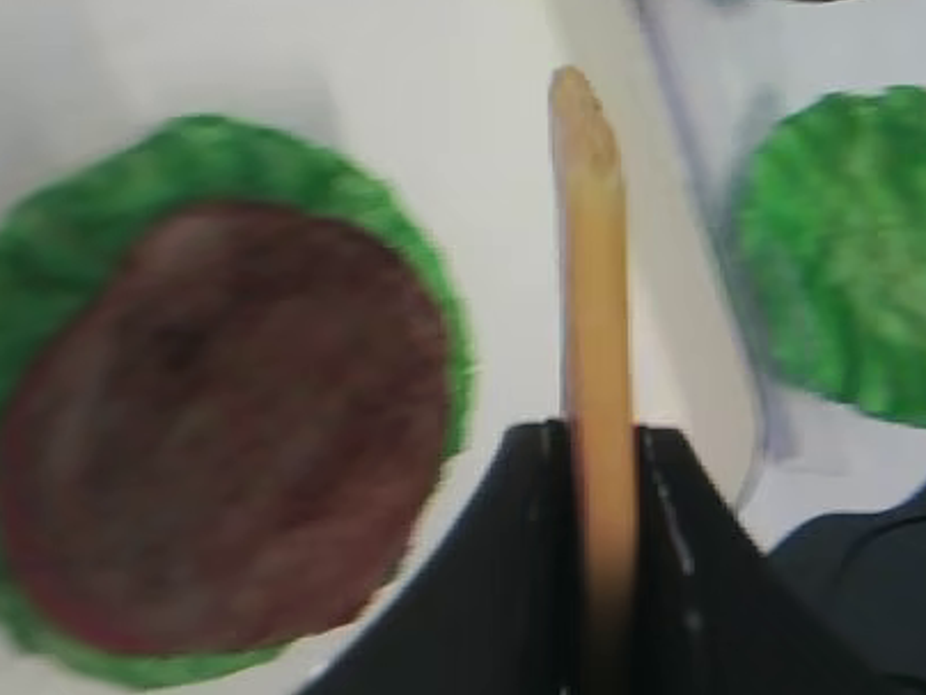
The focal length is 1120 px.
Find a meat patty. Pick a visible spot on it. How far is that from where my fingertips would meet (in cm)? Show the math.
Where the fingertips would meet: pixel (597, 474), depth: about 12.1 cm
Meat patty: pixel (225, 441), depth: about 22.4 cm
Forward = object depth - fingertip depth = 22.4 - 12.1 = 10.3 cm
Right of the fingertips: about -7.3 cm
Down from the fingertips: about 1.7 cm
Straight-line distance = sqrt(forward^2 + right^2 + down^2) = sqrt(10.3^2 + (-7.3)^2 + 1.7^2) = 12.7 cm
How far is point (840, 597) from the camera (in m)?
0.44
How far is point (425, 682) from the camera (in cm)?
7.1
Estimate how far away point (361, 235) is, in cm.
24.5
